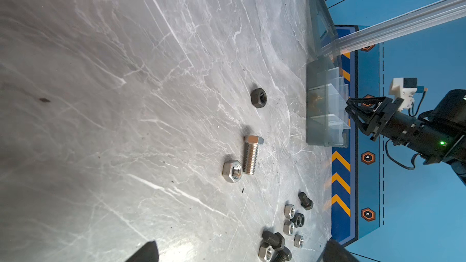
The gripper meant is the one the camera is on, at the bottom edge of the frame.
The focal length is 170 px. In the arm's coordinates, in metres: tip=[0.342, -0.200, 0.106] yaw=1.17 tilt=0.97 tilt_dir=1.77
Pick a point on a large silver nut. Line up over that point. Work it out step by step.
Large silver nut: pixel (233, 169)
Where the gripper would land: (157, 215)
Offset right in the image ~ 0.088 m
Offset up in the image ~ 0.033 m
Image right, in the arm's axes = (cos(yaw), sin(yaw)) = (cos(1.17), sin(1.17)) = (0.390, 0.921)
Image up, in the arm's axes = (-sin(yaw), cos(yaw)) = (-0.921, 0.390)
Move = offset right * image right + offset up * image up = 0.088 * (0.390, 0.921) + 0.033 * (-0.921, 0.390) = (0.004, 0.094) m
Target = tip + move = (0.342, -0.200) + (0.004, 0.094) = (0.346, -0.106) m
Length of the move = sqrt(0.004**2 + 0.094**2) = 0.094 m
Lined up before the move (within 0.02 m)? 0.094 >= 0.02, so no
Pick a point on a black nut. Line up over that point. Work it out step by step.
Black nut: pixel (259, 96)
Where the gripper would land: (157, 215)
Offset right in the image ~ 0.135 m
Offset up in the image ~ 0.129 m
Image right, in the arm's axes = (cos(yaw), sin(yaw)) = (cos(1.17), sin(1.17)) = (0.390, 0.921)
Image up, in the arm's axes = (-sin(yaw), cos(yaw)) = (-0.921, 0.390)
Move = offset right * image right + offset up * image up = 0.135 * (0.390, 0.921) + 0.129 * (-0.921, 0.390) = (-0.066, 0.175) m
Target = tip + move = (0.342, -0.200) + (-0.066, 0.175) = (0.276, -0.025) m
Length of the move = sqrt((-0.066)**2 + 0.175**2) = 0.187 m
Lined up before the move (within 0.02 m)? 0.187 >= 0.02, so no
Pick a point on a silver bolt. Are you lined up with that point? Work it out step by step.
Silver bolt: pixel (254, 141)
Where the gripper would land: (157, 215)
Offset right in the image ~ 0.116 m
Offset up in the image ~ 0.067 m
Image right, in the arm's axes = (cos(yaw), sin(yaw)) = (cos(1.17), sin(1.17)) = (0.390, 0.921)
Image up, in the arm's axes = (-sin(yaw), cos(yaw)) = (-0.921, 0.390)
Move = offset right * image right + offset up * image up = 0.116 * (0.390, 0.921) + 0.067 * (-0.921, 0.390) = (-0.016, 0.133) m
Target = tip + move = (0.342, -0.200) + (-0.016, 0.133) = (0.326, -0.067) m
Length of the move = sqrt((-0.016)**2 + 0.133**2) = 0.134 m
Lined up (within 0.02 m)? 0.134 >= 0.02, so no
